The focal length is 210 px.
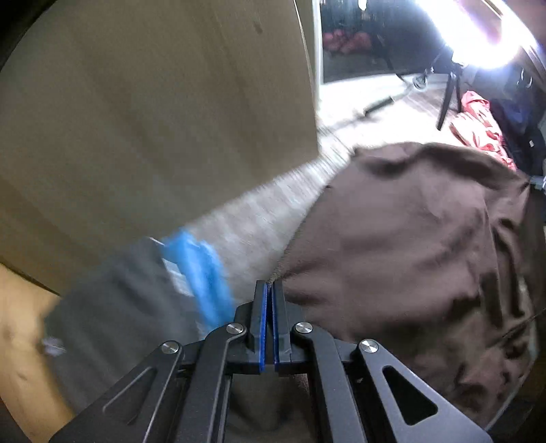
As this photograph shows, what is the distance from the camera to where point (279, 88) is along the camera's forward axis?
22.7 centimetres

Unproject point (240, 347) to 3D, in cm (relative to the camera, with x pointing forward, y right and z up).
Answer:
(7.0, -1.2, -4.5)

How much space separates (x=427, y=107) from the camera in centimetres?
31.7

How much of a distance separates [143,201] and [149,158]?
0.251 ft

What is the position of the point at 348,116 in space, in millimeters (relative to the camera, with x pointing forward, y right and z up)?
(318, 138, 201)

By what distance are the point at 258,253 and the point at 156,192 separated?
0.181m

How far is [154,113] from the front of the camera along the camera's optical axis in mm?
194

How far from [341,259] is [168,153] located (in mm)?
244

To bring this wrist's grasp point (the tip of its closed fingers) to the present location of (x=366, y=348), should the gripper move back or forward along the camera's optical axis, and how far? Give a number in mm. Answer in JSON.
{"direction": "back", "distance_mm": 69}

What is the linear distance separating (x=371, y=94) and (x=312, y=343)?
1.549ft

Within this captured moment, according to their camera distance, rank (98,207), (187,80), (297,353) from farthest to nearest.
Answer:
(98,207) > (187,80) > (297,353)

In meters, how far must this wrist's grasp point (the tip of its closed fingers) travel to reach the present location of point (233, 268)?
0.118

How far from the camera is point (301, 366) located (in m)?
0.065

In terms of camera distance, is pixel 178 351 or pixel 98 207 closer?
pixel 178 351

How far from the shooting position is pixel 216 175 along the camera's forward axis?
0.982ft

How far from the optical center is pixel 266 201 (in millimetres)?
270

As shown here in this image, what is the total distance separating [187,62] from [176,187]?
180mm

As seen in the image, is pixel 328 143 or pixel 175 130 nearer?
pixel 175 130

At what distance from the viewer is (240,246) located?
250 mm

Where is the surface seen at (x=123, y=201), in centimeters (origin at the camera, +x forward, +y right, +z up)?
(26.2, -22.6, 4.2)

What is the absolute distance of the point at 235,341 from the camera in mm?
71

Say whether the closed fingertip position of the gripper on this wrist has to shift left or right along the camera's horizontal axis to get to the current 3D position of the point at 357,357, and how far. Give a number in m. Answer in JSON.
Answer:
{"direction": "right", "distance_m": 0.031}

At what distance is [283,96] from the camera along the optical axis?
9.40 inches

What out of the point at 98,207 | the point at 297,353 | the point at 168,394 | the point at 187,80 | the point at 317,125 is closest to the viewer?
the point at 168,394

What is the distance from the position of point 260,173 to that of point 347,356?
263mm

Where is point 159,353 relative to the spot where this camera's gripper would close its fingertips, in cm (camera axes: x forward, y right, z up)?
(-7.2, -4.0, -1.0)
